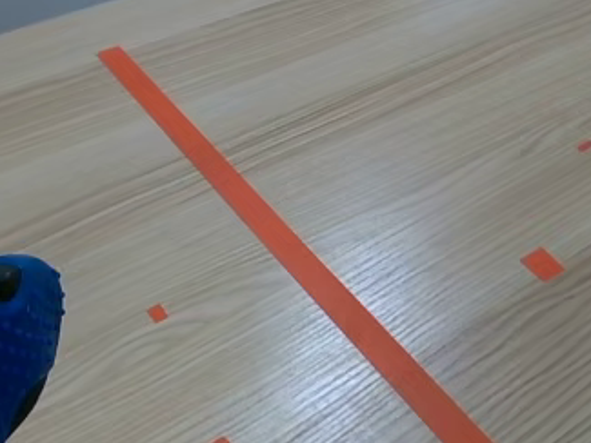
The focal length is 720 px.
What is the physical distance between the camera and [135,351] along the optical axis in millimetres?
353

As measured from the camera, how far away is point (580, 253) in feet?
1.355

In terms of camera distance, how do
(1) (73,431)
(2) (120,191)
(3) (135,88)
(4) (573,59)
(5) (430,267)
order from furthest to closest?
(4) (573,59) > (3) (135,88) > (2) (120,191) > (5) (430,267) > (1) (73,431)

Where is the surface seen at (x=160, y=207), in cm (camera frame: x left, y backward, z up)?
(7.9, -42.3, 0.8)

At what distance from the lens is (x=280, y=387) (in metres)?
0.342

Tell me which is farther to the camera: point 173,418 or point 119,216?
point 119,216

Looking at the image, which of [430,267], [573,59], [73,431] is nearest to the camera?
[73,431]

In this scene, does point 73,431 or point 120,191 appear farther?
point 120,191

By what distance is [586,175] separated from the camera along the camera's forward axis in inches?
18.13

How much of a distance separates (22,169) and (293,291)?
18.9 cm

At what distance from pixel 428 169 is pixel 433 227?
0.166 feet

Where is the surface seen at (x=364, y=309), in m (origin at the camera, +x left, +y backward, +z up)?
(-0.036, -0.377, -0.047)

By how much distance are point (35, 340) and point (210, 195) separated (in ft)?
1.092

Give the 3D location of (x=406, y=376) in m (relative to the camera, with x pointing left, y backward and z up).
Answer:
(-0.055, -0.349, -0.077)

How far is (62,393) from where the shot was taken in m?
0.335

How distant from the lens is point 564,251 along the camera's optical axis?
41.3 cm

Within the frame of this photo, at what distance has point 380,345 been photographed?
1.187 feet

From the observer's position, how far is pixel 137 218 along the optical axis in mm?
416

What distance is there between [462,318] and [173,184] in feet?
0.619

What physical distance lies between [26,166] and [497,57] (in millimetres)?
349

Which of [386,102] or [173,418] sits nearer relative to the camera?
[173,418]

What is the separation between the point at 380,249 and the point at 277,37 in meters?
0.224

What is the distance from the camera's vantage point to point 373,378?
1.144 ft
